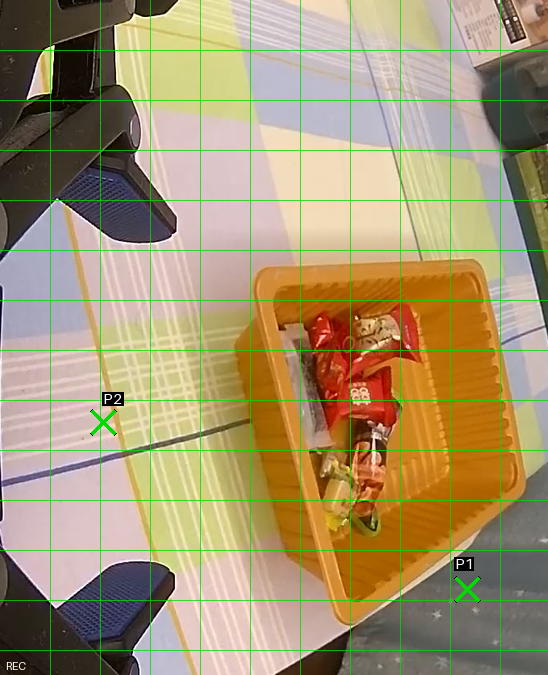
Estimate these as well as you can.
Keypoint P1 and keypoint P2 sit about one hundred thirteen centimetres from each other.
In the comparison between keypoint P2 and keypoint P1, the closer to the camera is keypoint P2.
